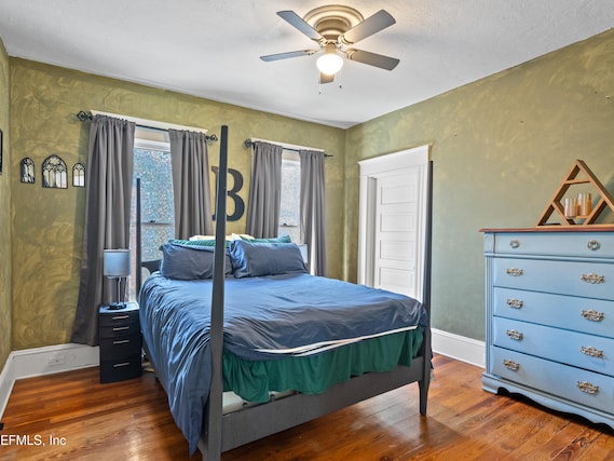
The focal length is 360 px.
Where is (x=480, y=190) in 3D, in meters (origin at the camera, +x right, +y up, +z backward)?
(1.59, 0.37, -3.34)

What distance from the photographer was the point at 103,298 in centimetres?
306

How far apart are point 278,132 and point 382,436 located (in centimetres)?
333

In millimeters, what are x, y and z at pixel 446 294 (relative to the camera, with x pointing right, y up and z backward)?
(1373, -631, -3584)

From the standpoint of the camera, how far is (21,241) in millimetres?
2843

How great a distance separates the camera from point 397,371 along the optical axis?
2227mm

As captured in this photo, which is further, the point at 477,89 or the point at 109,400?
the point at 477,89

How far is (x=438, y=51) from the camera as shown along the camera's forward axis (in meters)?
2.79

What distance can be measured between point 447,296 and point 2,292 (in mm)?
3748

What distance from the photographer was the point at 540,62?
2.92m

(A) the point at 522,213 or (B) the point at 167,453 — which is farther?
(A) the point at 522,213

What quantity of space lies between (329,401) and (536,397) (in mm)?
1577

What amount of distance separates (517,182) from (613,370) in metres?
1.52

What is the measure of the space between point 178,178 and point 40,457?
2.39 m

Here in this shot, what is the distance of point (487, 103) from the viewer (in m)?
3.28

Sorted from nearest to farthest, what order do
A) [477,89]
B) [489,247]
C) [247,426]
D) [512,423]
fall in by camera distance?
1. [247,426]
2. [512,423]
3. [489,247]
4. [477,89]

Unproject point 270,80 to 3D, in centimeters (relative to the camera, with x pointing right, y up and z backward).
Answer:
(-35, 140, -332)

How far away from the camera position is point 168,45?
2680 mm

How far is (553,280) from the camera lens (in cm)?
245

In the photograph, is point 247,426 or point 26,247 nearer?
point 247,426

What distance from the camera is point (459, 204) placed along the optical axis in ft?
11.5

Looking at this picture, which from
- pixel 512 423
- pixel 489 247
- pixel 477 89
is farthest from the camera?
pixel 477 89

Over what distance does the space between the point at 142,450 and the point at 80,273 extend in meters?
1.81
